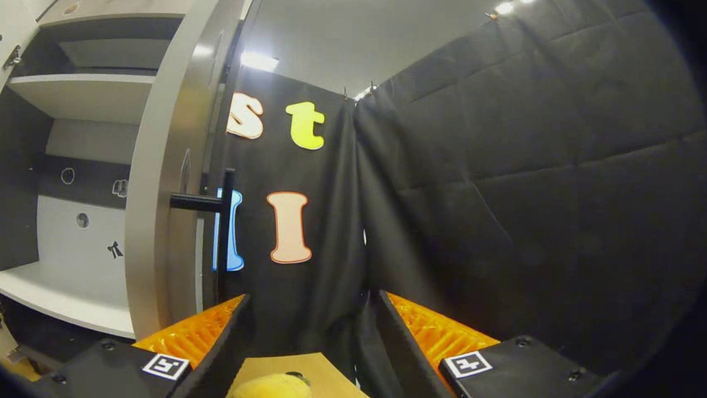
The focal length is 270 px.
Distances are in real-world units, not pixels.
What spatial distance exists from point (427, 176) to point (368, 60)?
2.857ft

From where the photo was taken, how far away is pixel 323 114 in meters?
1.191

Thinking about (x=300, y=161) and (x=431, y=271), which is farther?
(x=300, y=161)

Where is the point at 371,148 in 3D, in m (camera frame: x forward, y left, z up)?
(1.137, -0.081, 0.244)

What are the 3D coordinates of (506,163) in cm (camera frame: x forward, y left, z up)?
(63.2, -41.4, 9.8)

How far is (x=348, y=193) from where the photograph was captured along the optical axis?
3.711ft

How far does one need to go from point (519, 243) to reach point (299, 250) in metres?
0.729

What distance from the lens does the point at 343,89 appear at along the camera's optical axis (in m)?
1.360

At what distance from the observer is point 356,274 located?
1.047m

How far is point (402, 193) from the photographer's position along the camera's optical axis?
0.952 metres

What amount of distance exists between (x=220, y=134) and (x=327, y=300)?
0.884 m

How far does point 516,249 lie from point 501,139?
1.083ft

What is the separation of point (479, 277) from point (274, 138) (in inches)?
35.87

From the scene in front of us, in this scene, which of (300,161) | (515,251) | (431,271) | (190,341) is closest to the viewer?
(190,341)

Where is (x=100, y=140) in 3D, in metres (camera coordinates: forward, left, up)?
(0.387, 0.565, 0.144)

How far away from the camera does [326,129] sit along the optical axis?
46.19 inches

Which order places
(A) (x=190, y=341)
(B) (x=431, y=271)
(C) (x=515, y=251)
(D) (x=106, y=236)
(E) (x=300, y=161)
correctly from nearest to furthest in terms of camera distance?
(A) (x=190, y=341)
(D) (x=106, y=236)
(C) (x=515, y=251)
(B) (x=431, y=271)
(E) (x=300, y=161)

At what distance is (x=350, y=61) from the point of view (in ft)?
4.135

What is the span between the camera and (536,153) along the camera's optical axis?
55.7 centimetres

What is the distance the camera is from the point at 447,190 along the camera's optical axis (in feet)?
2.585

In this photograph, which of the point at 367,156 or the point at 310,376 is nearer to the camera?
the point at 310,376

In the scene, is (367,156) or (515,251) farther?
(367,156)

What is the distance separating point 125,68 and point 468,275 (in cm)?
107.2
